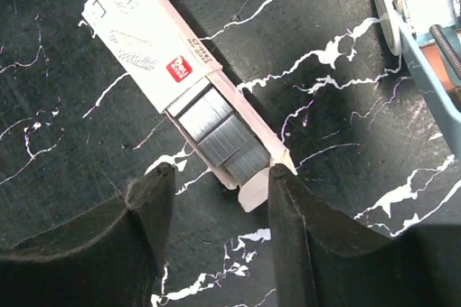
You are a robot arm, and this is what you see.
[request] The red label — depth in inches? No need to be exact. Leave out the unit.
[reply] 6
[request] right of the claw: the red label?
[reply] nope
